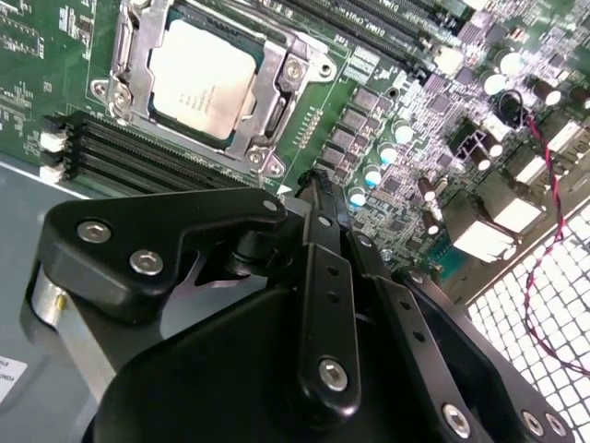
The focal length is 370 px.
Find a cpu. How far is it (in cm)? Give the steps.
Position in the image: (200, 80)
Endpoints: (151, 57), (242, 99)
Size in the image = √((242 - 151)² + (99 - 57)²) = 100 px
Physical size ≈ 4.3 cm
Distance = focal length · physical size / size in the image = 370 · 4.3 / 100 = 15.9 cm
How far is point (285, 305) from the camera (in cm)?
8.6
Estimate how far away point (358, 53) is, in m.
0.158
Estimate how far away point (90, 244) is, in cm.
7.0
